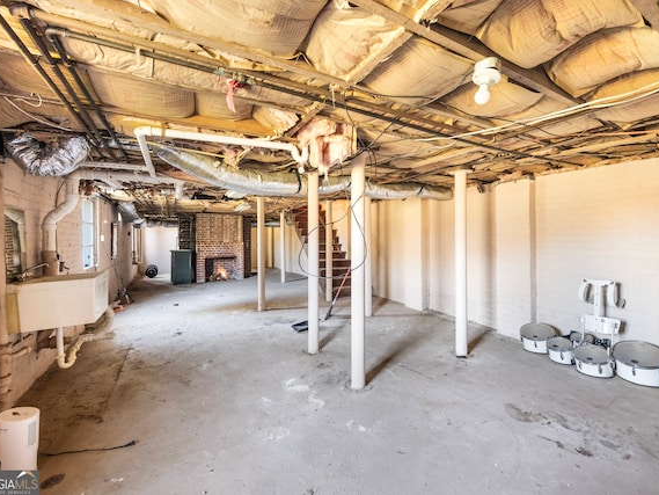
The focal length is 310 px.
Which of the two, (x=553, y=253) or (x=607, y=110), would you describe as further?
(x=553, y=253)

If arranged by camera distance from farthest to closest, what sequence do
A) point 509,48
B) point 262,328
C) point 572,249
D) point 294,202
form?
point 294,202 → point 262,328 → point 572,249 → point 509,48

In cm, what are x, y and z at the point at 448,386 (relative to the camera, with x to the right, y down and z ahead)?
(110, 128, 286)

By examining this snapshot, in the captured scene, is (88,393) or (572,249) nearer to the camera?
(88,393)

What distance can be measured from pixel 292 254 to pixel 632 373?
10009 millimetres

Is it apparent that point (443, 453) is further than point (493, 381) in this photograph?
No

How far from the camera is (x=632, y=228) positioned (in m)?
3.19

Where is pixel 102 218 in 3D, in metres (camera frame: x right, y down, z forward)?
(-4.08, -0.53, 5.73)

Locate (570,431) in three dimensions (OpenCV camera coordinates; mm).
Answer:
(1702, 1298, 2171)

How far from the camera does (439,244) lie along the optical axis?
5498mm

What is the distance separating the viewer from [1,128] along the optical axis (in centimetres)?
216

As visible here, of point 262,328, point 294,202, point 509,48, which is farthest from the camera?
point 294,202

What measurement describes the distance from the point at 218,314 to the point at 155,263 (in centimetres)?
978

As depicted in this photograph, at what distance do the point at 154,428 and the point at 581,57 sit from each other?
11.3 ft

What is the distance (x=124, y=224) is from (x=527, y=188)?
30.0ft

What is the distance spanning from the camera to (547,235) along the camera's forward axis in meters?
3.92

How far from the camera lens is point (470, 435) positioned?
2156 millimetres

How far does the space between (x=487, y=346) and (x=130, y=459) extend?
12.3ft

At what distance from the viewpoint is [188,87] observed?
5.72 ft

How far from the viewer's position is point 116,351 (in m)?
3.79

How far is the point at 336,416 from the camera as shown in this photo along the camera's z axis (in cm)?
240

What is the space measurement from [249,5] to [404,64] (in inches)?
30.8

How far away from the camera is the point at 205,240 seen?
31.6 ft
